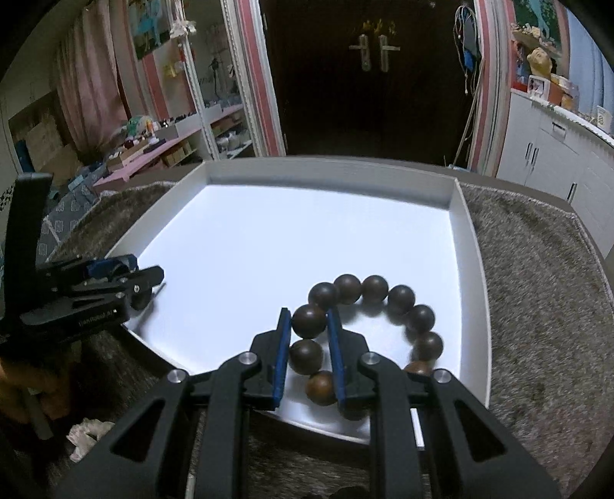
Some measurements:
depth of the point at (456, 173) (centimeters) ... 29
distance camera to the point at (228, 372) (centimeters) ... 6
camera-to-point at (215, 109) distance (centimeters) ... 145
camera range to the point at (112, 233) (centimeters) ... 28
